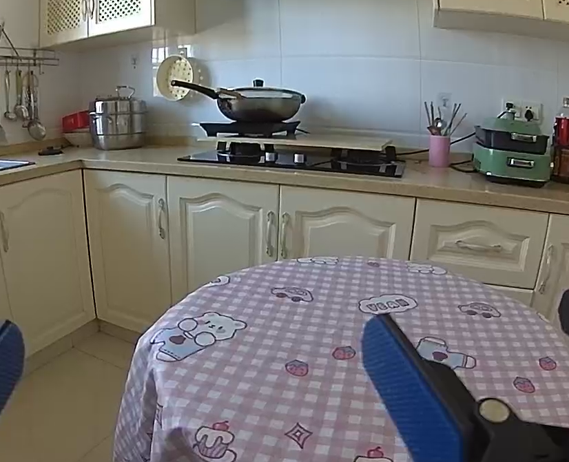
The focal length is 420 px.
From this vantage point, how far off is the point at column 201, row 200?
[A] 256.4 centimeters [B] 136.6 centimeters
[B]
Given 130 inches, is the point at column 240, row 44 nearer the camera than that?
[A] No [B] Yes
[B]
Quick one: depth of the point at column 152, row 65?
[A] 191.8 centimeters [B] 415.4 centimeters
[A]
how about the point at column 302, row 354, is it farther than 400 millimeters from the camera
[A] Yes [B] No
[A]
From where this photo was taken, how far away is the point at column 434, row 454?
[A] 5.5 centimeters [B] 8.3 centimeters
[B]
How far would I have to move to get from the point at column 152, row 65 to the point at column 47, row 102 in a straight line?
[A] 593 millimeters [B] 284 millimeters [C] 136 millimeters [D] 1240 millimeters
[A]
